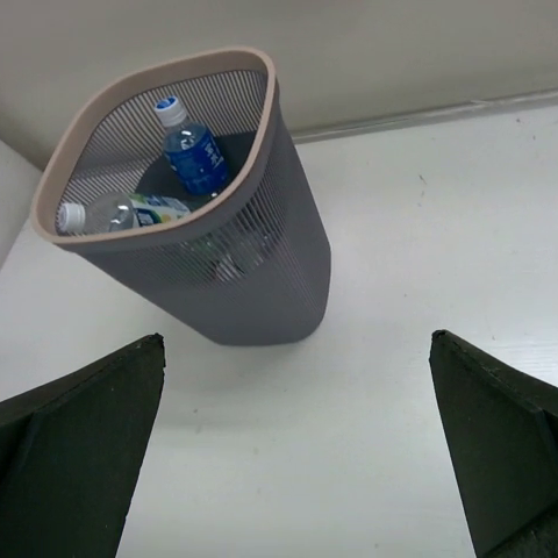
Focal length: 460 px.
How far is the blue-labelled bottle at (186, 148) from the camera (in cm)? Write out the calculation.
True size ≈ 6.2 cm
Opposite edges: (167, 160), (211, 134)
Apparent size = sqrt((211 - 167)^2 + (160 - 134)^2) = 51 px
Distance from the camera = focal length * true size / apparent size = 460 * 6.2 / 51 = 55.9 cm
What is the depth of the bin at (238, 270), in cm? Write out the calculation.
True size ≈ 25.1 cm
Opposite edges: (71, 251), (304, 179)
Apparent size = sqrt((304 - 71)^2 + (251 - 179)^2) = 244 px
Distance from the camera = focal length * true size / apparent size = 460 * 25.1 / 244 = 47.3 cm
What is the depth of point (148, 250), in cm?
40.7
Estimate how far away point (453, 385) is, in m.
0.124
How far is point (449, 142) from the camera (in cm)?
73.3
